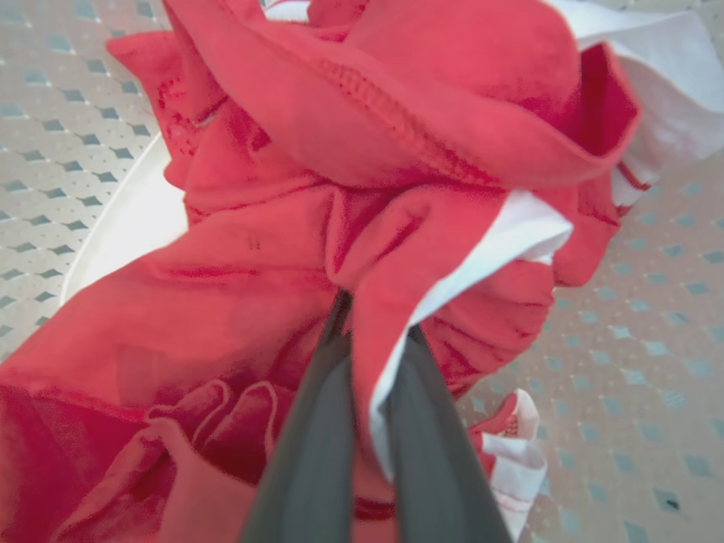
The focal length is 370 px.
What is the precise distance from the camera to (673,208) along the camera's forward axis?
0.13 metres

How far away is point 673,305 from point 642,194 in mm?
47

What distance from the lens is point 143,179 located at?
16.7cm

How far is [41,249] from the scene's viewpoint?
15.1 cm

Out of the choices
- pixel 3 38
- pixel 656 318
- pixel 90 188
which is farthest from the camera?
pixel 90 188

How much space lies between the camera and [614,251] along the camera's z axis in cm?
14.5

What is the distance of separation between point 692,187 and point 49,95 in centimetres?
21.6

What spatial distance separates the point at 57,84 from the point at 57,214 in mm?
55

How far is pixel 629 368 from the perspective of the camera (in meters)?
0.12

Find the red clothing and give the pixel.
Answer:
(240,286)

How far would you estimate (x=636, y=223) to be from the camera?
13.9 centimetres

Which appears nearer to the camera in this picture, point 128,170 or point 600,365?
point 600,365

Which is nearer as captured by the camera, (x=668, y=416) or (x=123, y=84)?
(x=668, y=416)

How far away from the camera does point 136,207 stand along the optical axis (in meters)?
0.17

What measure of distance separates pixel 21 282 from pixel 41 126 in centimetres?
6.8

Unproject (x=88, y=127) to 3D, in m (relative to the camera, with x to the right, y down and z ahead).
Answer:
(-0.100, -0.053, 0.135)

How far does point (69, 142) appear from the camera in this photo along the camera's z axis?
5.24 inches

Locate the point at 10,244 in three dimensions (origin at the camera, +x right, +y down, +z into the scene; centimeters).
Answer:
(-13.1, -1.0, 13.9)
